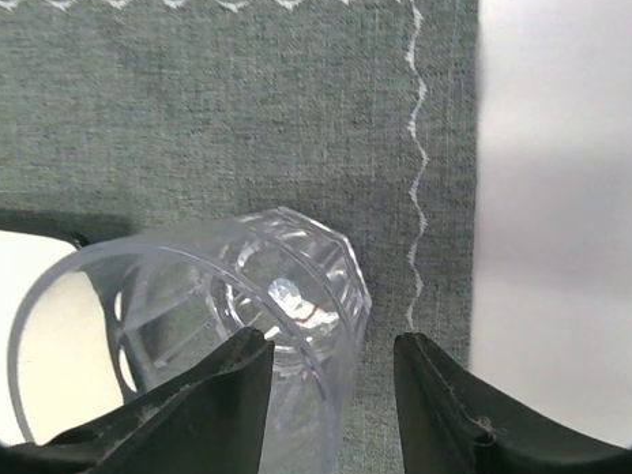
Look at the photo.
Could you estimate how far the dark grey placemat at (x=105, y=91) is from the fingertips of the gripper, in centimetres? 12.8 cm
